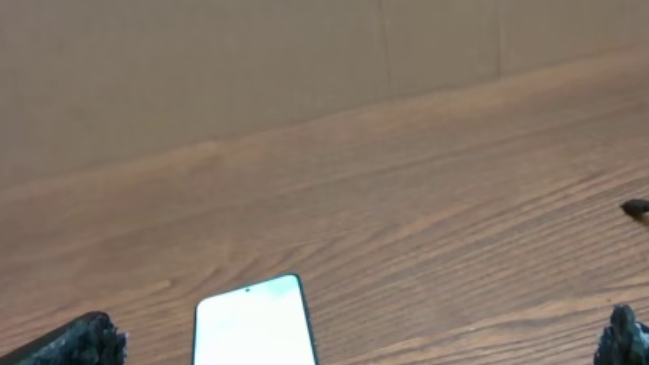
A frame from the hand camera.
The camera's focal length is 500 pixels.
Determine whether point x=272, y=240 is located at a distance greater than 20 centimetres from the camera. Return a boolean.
true
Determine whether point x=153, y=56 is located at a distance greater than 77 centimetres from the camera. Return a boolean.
false
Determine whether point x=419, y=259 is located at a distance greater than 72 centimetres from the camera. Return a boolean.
false
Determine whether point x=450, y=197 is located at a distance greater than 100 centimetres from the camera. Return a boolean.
false
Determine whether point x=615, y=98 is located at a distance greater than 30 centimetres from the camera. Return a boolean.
true
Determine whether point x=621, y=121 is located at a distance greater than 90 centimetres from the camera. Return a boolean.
false
